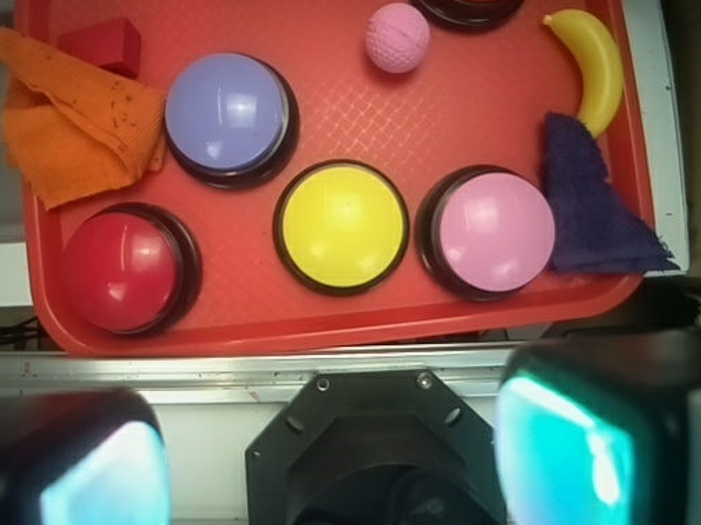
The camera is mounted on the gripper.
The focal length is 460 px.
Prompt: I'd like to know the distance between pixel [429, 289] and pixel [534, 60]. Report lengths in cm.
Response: ~17.3 cm.

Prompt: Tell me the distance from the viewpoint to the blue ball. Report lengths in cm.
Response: I'd need a view that shows the blue ball, and this one doesn't.

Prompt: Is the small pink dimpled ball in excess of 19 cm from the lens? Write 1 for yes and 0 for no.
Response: 1

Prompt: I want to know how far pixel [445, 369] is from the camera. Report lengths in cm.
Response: ~30.0 cm.

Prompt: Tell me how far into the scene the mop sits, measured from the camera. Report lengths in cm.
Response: I can't tell, because I don't see any mop.

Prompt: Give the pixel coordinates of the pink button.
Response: [497, 230]

